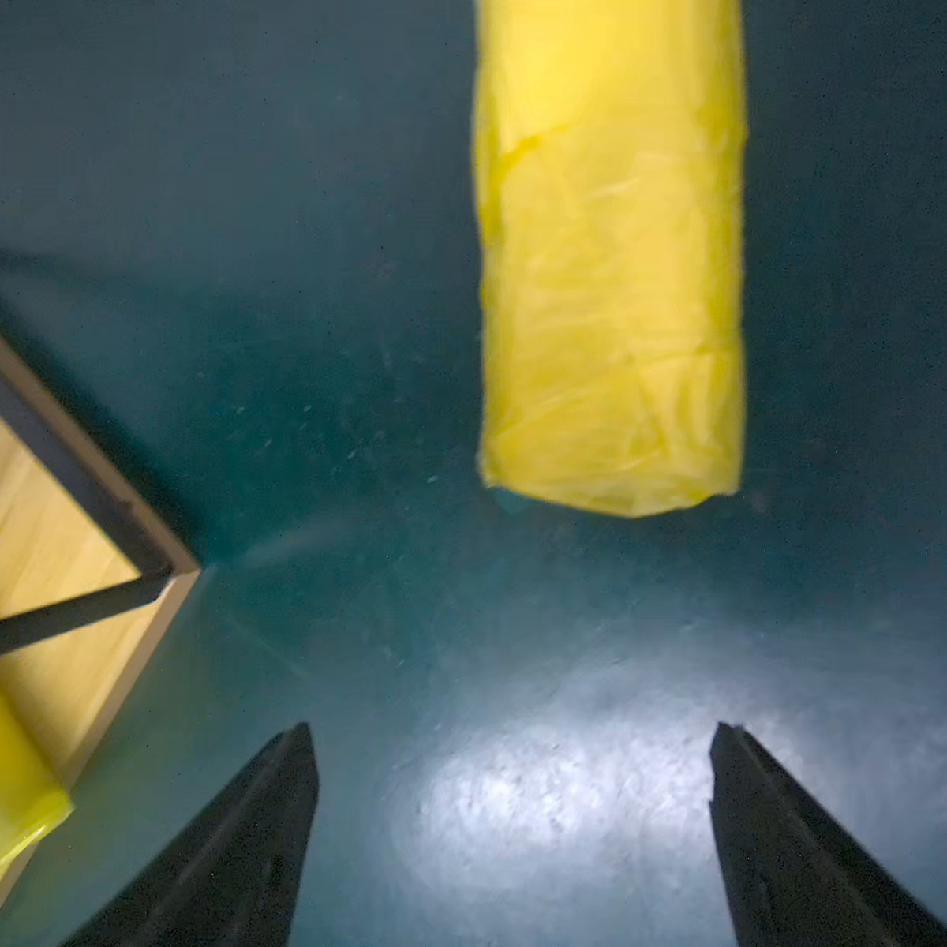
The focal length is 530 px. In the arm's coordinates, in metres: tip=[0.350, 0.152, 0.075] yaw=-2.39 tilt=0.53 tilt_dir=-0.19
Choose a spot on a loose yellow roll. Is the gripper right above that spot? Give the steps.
Loose yellow roll: at (609, 271)
Going straight down, the gripper lands at: (566, 642)
Error right in the image ≈ 0.016 m
Error up in the image ≈ 0.085 m
Image right, in the arm's axes = (cos(yaw), sin(yaw)) = (cos(-2.39), sin(-2.39)) = (-0.731, -0.683)
Image up, in the arm's axes = (-sin(yaw), cos(yaw)) = (0.683, -0.731)
Move = error right × image right + error up × image up = 0.016 × (-0.731, -0.683) + 0.085 × (0.683, -0.731) = (0.046, -0.073) m
New position = tip + move = (0.350, 0.152) + (0.046, -0.073) = (0.396, 0.079) m
Distance to move = √(0.046² + (-0.073)²) = 0.086 m
Lined up (within 0.02 m)? 0.086 ≥ 0.02, so no
